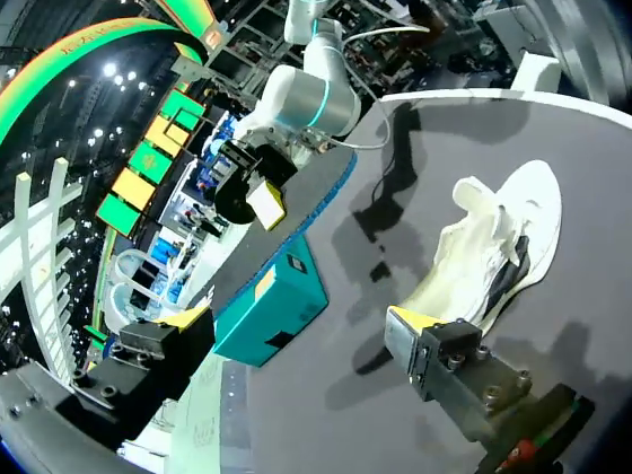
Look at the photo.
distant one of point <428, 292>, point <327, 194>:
point <428, 292>
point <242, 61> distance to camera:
1.750 m
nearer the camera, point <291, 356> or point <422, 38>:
point <291, 356>
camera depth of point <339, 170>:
0.164 m
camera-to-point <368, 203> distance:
0.593 m
